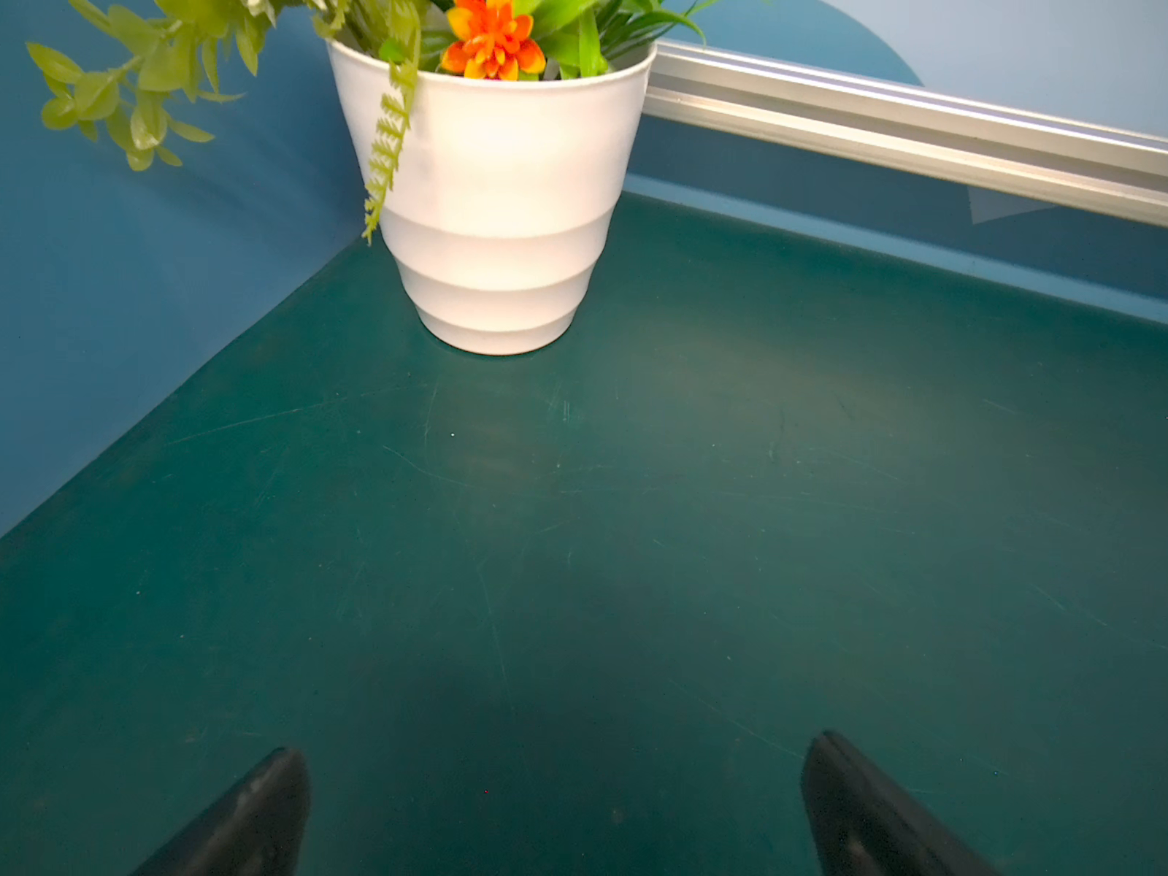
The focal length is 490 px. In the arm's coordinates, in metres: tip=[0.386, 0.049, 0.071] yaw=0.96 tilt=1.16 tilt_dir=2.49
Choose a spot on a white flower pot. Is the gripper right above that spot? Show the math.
White flower pot: at (512, 168)
Spot straight below the gripper: (530, 794)
Error right in the picture ≈ -0.017 m
Error up in the picture ≈ 0.160 m
Picture right, in the arm's axes = (cos(yaw), sin(yaw)) = (cos(0.96), sin(0.96)) = (0.574, 0.819)
Picture up, in the arm's axes = (-sin(yaw), cos(yaw)) = (-0.819, 0.574)
Move = error right × picture right + error up × picture up = -0.017 × (0.574, 0.819) + 0.160 × (-0.819, 0.574) = (-0.141, 0.078) m
Goal = tip + move = (0.386, 0.049) + (-0.141, 0.078) = (0.245, 0.127) m
Length of the move = √((-0.141)² + 0.078²) = 0.161 m
Lined up (within 0.02 m)? 0.161 ≥ 0.02, so no
